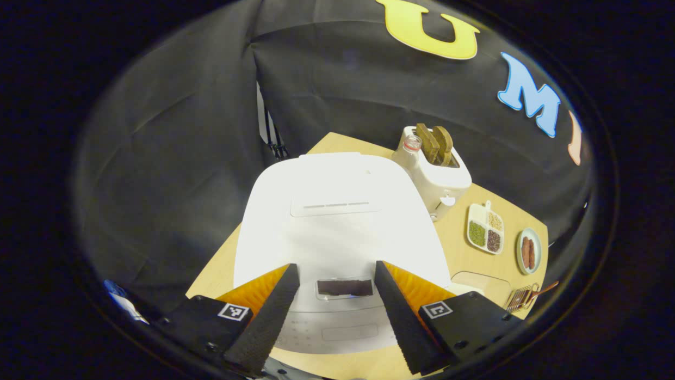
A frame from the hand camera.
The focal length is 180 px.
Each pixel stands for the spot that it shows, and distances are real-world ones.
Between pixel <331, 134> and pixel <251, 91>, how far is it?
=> It comes to 15.6 in.
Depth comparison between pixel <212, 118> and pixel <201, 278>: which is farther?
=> That would be pixel <212, 118>.
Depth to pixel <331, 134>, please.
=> Pixel <331, 134> sits about 24.1 in away.
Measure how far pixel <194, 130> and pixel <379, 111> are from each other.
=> Looks like 25.4 in.
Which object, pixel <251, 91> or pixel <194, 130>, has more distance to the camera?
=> Pixel <251, 91> is more distant.
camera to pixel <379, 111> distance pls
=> Roughly 19.6 in from the viewpoint.
